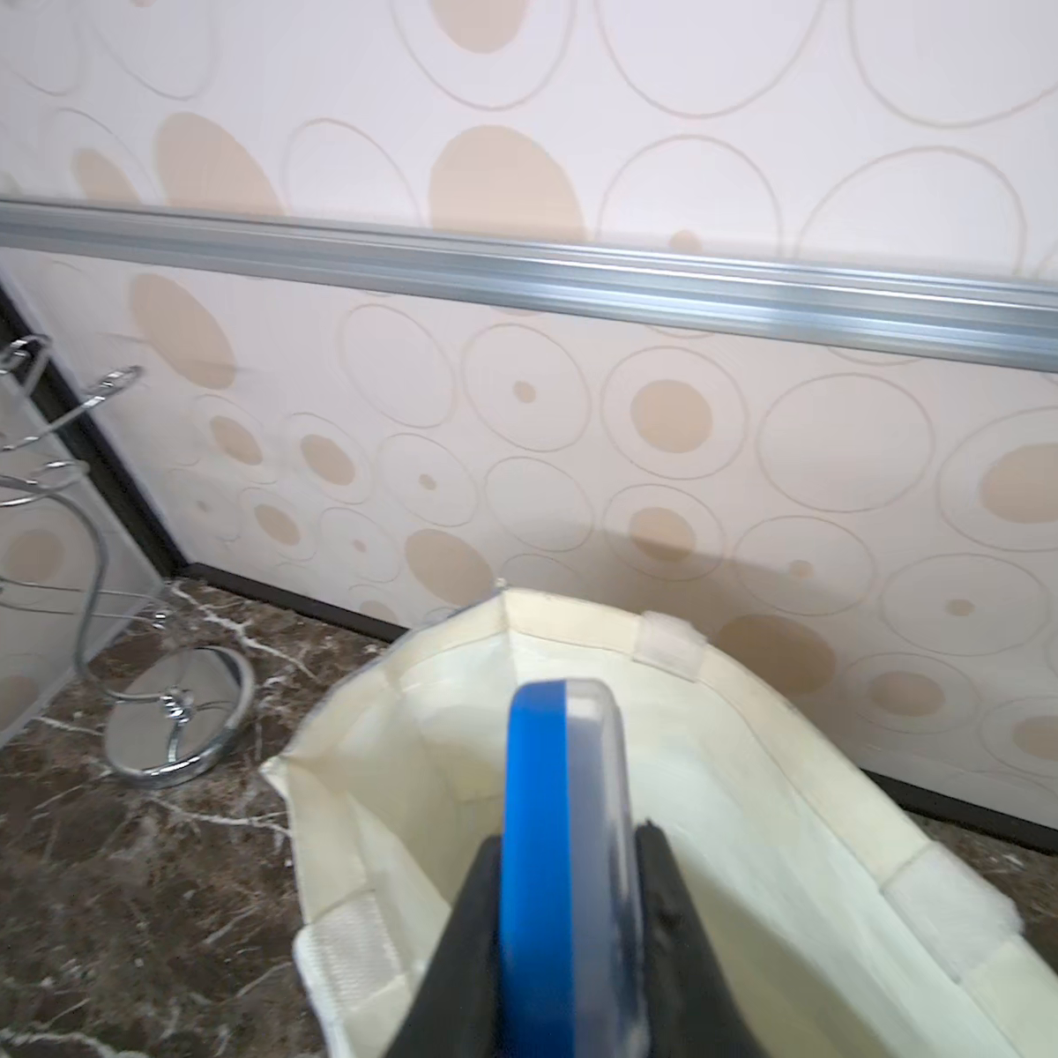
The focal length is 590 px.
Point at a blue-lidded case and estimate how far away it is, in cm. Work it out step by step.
Position in the image: (570, 920)
Edge pixels: (501, 874), (635, 867)
Apparent size = sqrt((635 - 501)^2 + (874 - 867)^2) = 134 px
Actual size: about 1.7 cm
Distance from the camera = focal length * actual size / apparent size = 590 * 1.7 / 134 = 7.5 cm
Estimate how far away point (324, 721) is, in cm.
29.8
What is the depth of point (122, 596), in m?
0.753
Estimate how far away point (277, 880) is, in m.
0.516
